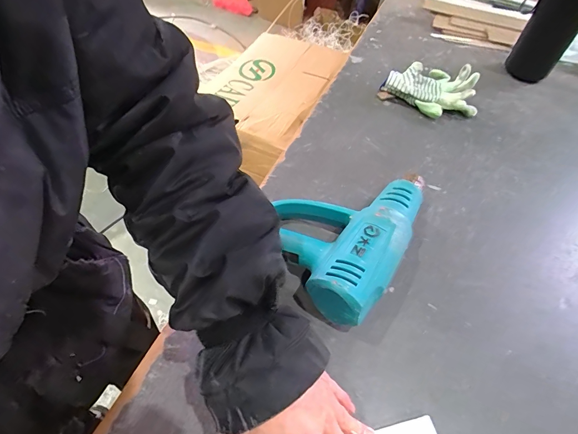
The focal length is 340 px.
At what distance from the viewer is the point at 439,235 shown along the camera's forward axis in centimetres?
50.3

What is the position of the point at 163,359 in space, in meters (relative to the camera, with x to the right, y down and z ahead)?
(-0.138, 0.157, 0.371)

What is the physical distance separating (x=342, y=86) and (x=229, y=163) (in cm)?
53.1

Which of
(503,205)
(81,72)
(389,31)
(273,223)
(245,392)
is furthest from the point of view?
(389,31)

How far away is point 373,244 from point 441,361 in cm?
15.8

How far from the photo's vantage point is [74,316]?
1.162 ft

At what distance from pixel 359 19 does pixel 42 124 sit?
5.874ft

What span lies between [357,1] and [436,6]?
1.293 metres

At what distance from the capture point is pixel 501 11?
98.8 cm

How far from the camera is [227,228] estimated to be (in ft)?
0.865

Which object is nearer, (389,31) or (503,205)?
(503,205)

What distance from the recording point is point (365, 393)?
362mm

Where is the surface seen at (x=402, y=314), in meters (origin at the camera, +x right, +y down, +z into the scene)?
(0.142, 0.122, 0.422)

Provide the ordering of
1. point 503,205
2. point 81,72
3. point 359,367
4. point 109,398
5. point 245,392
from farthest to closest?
point 109,398
point 503,205
point 359,367
point 245,392
point 81,72

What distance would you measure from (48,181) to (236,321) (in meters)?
0.158

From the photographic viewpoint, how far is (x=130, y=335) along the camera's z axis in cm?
45.4

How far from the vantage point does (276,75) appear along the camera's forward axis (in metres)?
1.123

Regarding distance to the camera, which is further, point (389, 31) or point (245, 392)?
point (389, 31)

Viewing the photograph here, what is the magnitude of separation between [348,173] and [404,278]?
203 millimetres

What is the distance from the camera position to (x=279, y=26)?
2.016 metres

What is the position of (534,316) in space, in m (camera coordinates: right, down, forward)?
(0.315, 0.128, 0.432)

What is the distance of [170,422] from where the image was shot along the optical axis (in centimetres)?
33.4
